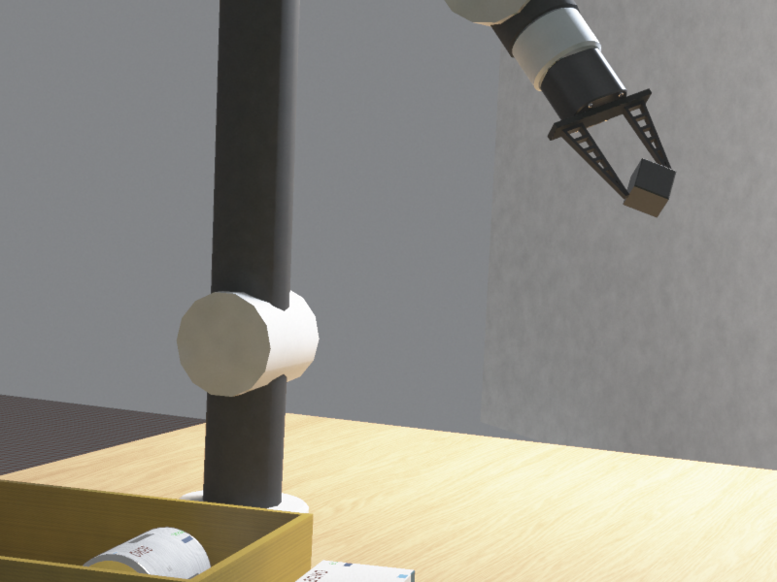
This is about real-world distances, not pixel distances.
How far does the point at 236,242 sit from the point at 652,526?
0.552 m

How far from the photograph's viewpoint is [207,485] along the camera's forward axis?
1.720m

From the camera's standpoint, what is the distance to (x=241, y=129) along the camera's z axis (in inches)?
65.97

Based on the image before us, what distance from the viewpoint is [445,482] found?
2.072 metres

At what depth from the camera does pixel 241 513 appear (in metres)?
1.521

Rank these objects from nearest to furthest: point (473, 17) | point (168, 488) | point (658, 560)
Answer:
point (473, 17) < point (658, 560) < point (168, 488)

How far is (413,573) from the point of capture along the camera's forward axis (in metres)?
1.361

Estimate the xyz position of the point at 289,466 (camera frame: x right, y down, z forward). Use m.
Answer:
(-0.117, 0.208, 2.127)

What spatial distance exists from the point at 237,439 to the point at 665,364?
4042 mm

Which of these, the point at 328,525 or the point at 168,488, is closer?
the point at 328,525

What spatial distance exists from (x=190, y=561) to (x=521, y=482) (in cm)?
77.2

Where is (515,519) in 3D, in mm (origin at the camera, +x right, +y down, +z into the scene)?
(134, 241, 1887)

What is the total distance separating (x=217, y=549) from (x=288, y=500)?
235 mm

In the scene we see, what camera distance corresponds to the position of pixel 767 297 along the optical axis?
5167 millimetres

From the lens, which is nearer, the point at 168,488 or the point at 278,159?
the point at 278,159

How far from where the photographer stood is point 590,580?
1637mm

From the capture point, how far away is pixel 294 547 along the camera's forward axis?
1.469m

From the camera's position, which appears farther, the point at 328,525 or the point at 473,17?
the point at 328,525

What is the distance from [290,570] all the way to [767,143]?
394.4 cm

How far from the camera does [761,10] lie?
519.7 cm

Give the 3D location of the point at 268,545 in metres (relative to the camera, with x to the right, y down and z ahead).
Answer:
(-0.094, 0.200, 1.406)

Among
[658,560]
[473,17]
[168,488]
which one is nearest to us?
[473,17]

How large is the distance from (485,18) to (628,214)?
4.243 meters
